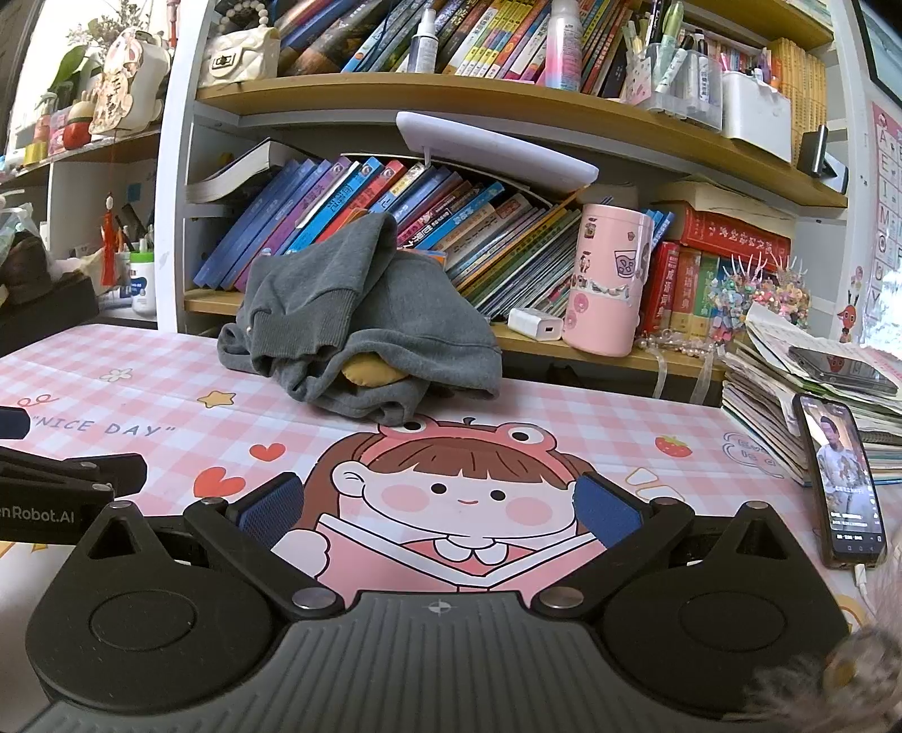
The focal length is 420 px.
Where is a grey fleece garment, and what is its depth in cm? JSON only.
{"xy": [324, 304], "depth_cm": 31.1}
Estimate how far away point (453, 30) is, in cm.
40.1
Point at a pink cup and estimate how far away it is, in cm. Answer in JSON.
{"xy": [615, 238], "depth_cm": 38.9}
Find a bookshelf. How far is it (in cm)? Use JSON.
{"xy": [198, 301], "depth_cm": 48.4}
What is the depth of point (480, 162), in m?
0.43
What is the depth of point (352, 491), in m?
0.24
